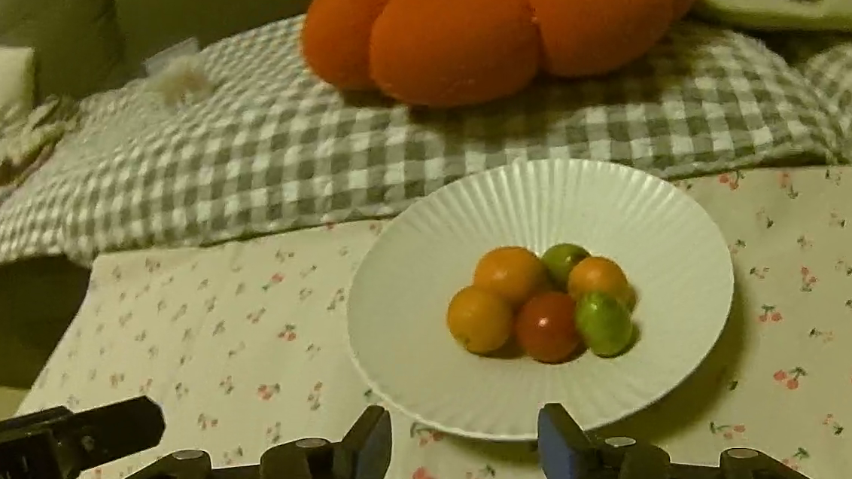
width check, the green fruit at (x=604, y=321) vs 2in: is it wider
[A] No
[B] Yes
A
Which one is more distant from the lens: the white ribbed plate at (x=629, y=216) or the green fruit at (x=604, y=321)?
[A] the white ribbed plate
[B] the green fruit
A
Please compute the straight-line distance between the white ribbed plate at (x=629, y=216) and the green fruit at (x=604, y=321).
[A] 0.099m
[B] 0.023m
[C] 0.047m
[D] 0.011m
A
